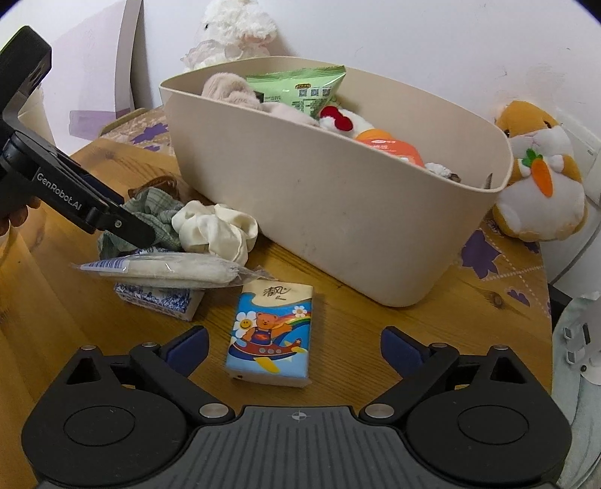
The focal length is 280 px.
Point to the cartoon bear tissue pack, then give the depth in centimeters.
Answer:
(270, 334), 15.5 centimeters

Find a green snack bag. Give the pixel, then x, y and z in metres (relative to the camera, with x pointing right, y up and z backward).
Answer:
[304,88], at (0.008, 0.181, -0.250)

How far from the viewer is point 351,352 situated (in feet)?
0.57

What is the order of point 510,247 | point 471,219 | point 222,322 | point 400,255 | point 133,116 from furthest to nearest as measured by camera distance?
point 133,116, point 510,247, point 222,322, point 400,255, point 471,219

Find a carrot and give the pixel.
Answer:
(537, 176)

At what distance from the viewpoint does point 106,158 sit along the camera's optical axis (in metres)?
0.33

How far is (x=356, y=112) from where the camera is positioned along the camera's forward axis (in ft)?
0.94

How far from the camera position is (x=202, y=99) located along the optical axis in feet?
0.50

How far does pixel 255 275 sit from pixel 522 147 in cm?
29.4

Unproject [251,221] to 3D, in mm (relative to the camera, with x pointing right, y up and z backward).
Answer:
(-34, 32, -209)

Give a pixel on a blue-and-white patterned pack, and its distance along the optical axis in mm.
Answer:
[158, 301], 166 mm

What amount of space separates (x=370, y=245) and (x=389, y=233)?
0.02 m

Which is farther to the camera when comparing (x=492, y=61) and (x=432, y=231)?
(x=492, y=61)

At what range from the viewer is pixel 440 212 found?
0.11m

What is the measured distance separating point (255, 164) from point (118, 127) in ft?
1.46

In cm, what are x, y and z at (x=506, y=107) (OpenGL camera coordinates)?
(24.3, 18.1, -21.9)

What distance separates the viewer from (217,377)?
158mm

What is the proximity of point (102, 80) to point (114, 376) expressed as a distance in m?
0.71

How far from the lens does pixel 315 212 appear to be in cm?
16.3

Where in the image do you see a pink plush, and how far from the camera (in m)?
(233, 90), 0.161 m

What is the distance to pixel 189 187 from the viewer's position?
273 millimetres

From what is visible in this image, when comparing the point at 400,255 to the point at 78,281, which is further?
the point at 78,281

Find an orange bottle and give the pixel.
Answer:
(390, 148)
